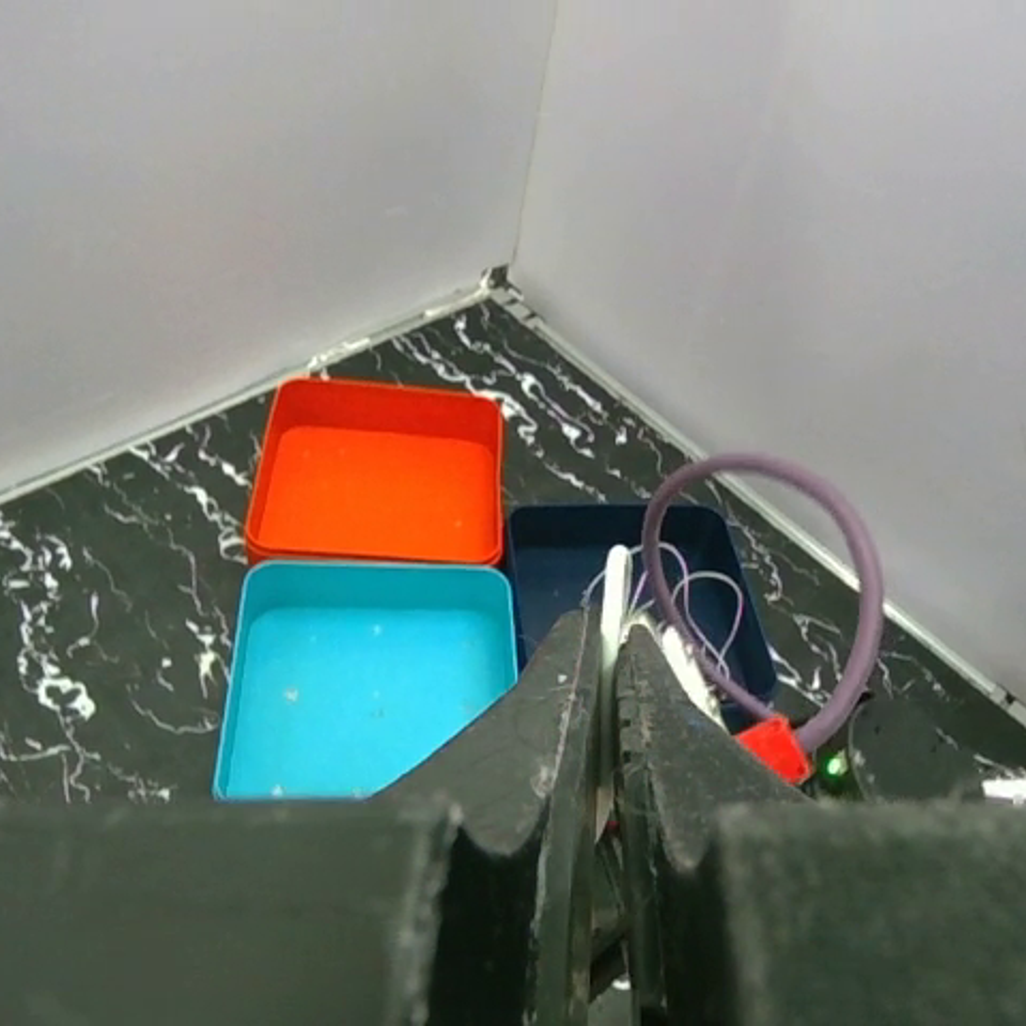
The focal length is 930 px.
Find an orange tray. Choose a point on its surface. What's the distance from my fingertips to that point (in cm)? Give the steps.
Where the fingertips would meet: pixel (605, 632), depth ≈ 14.9 cm
Orange tray: pixel (375, 482), depth ≈ 77.6 cm
Ahead = object depth - fingertip depth = 77.6 - 14.9 = 62.7 cm
Right of the fingertips ≈ -20.3 cm
Down from the fingertips ≈ -5.1 cm
Straight-line distance = √(ahead² + right² + down²) = √(62.7² + (-20.3)² + (-5.1)²) = 66.1 cm
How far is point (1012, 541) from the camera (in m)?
0.747
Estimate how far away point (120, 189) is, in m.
0.638
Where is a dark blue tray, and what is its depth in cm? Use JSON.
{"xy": [558, 535], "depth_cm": 76.1}
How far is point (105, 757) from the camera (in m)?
0.583
